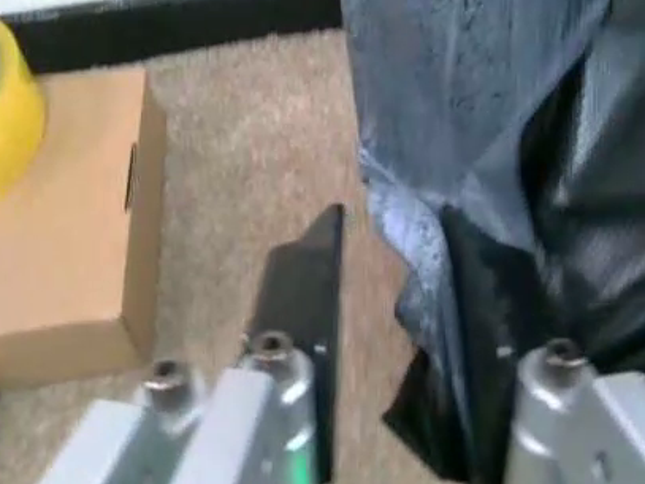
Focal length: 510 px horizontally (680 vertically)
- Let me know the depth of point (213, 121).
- The camera is 49.1cm from point (213, 121).
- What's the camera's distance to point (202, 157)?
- Maybe 47.2cm.
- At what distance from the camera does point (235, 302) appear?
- The camera is 40.3cm from point (235, 302).
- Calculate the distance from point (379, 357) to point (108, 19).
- Best guess: 35.5cm.
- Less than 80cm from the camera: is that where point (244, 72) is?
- Yes.
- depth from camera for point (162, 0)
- Point (162, 0) sits about 49.8cm away.
